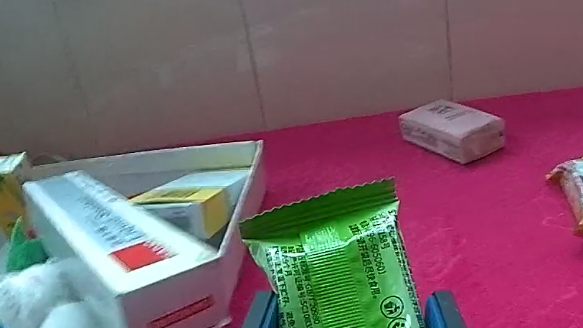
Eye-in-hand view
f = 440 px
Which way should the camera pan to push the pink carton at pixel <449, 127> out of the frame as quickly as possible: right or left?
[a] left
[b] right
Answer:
a
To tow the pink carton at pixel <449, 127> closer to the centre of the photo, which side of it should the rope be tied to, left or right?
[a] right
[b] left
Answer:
b
